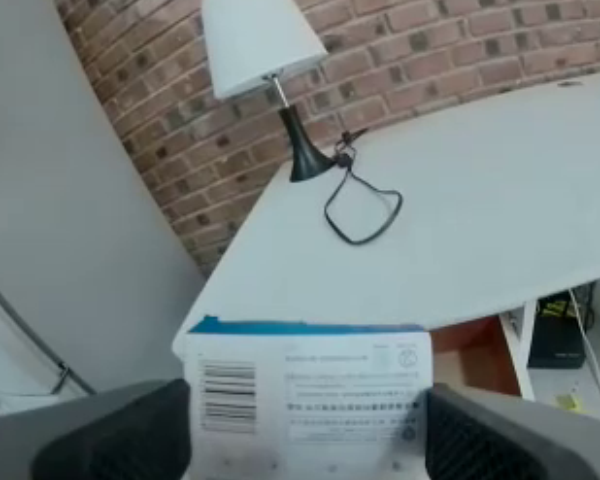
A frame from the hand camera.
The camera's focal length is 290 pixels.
[request] Estimate the camera's range to the white-shaded table lamp at pixel (259, 32). (in cm) A rough figure will do. Say it as you would aloud.
[reply] forty-one centimetres
[request] Nearer to camera: point (525, 414), or point (554, 274)?
[reply] point (525, 414)
[request] Of point (265, 78) and point (214, 226), which has the smaller depth?
[reply] point (265, 78)
[request] distance from camera to point (278, 4)? (in cm) A rough figure will do. Say it as you would aloud.
[reply] forty-one centimetres
[request] Please give distance of the white-shaded table lamp at pixel (259, 32) from point (278, 4). (in cm) A rough figure will do. Say it as you would aloud.
[reply] six centimetres
